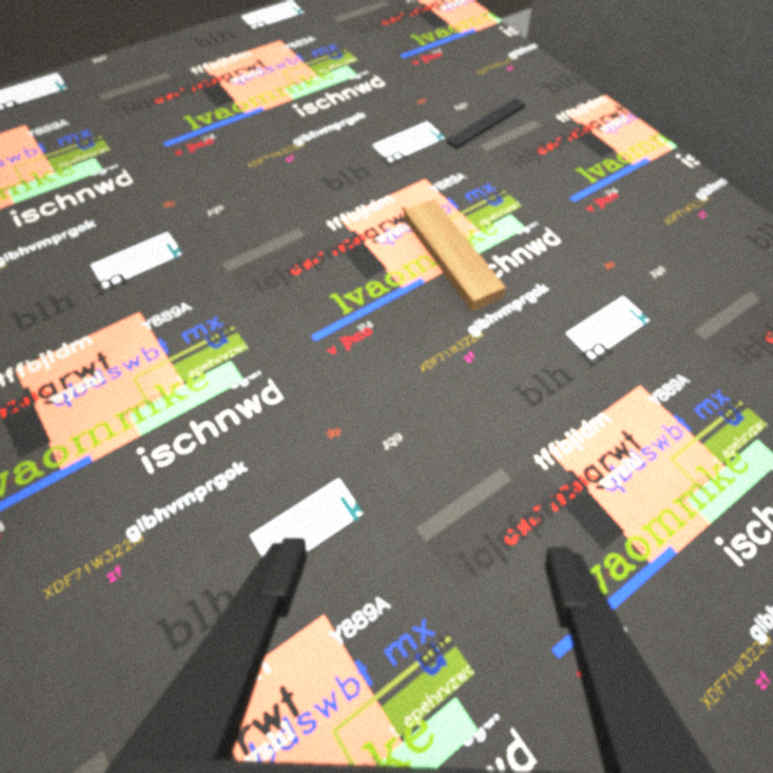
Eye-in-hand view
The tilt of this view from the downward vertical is 31 degrees.
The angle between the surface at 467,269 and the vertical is 90 degrees.
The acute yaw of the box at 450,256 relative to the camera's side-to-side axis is 63 degrees.
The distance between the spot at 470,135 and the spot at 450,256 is 16.8cm.
